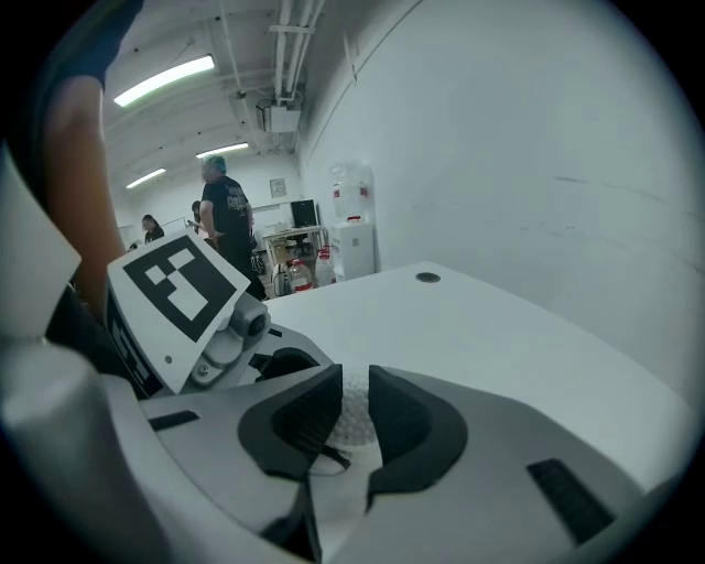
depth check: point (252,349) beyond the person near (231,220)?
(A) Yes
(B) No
B
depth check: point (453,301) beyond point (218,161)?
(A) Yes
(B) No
B
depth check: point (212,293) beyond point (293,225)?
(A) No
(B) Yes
A
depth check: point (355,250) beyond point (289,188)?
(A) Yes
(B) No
B
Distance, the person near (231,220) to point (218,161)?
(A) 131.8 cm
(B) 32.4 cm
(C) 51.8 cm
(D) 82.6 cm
C
